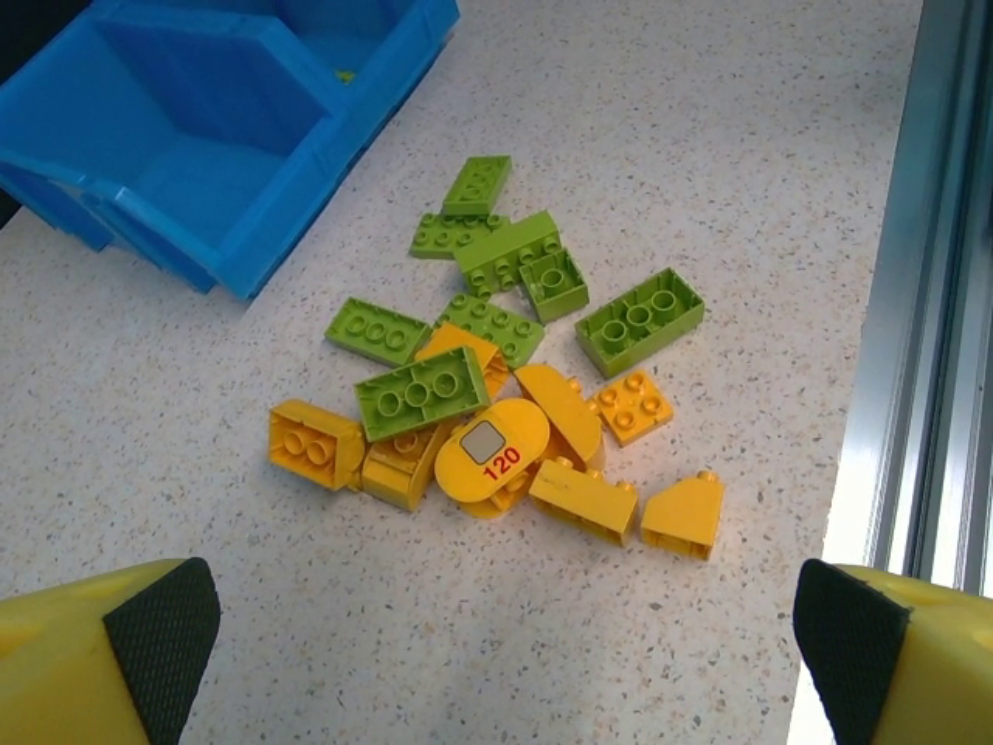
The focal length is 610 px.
[request] Starting at the long green brick at <384, 334> in the picture, which horizontal direction leads toward the orange lego at <632, 407>, left or right?
[reply] Right.
[request] Splitting the photo down the middle, which half would be wrong to throw away if the lime-green lego at <649, 317> is needed, left or right?
[reply] Right.
[request] To stop the lime-green lego at <649, 317> from being pushed sideways into the long green brick at <384, 334>, which side of the lime-green lego at <649, 317> should a stopper go on, left or right, as the camera sees it?
[reply] Left.
